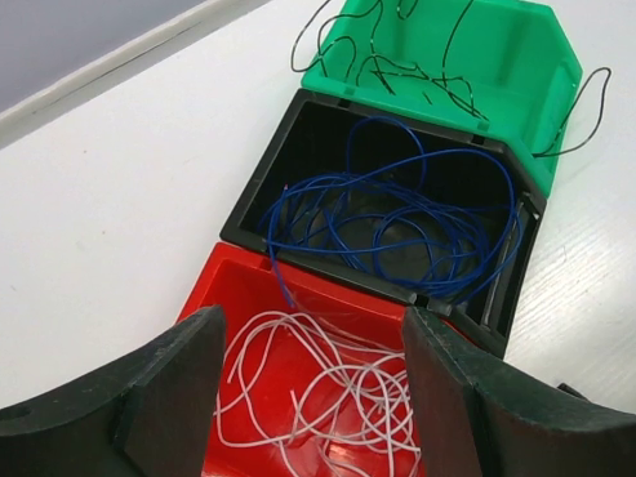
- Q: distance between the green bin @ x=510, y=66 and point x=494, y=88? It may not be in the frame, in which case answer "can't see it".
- about 25 millimeters
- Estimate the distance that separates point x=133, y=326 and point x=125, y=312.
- about 13 millimeters
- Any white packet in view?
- nope
